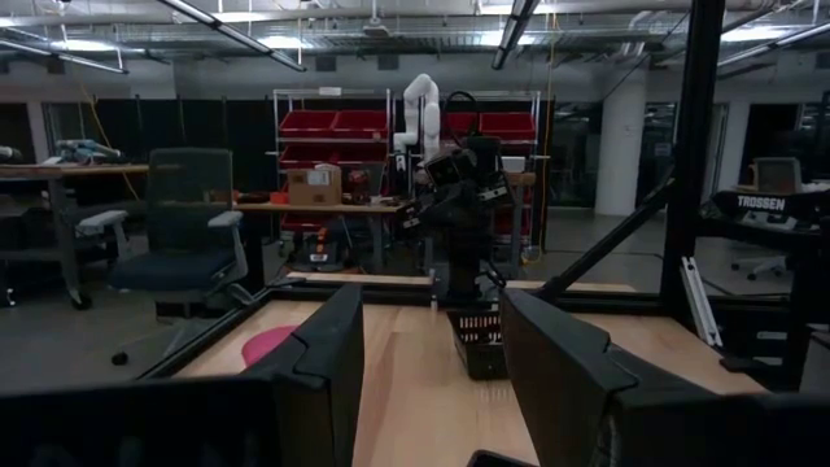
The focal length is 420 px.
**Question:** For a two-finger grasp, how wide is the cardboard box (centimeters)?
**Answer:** 23 cm

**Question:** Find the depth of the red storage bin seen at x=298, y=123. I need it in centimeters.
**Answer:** 403 cm

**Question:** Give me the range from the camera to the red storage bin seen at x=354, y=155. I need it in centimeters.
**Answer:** 406 cm

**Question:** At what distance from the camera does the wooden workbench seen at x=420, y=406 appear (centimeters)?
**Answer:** 46 cm

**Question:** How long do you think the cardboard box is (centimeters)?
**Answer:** 35 cm

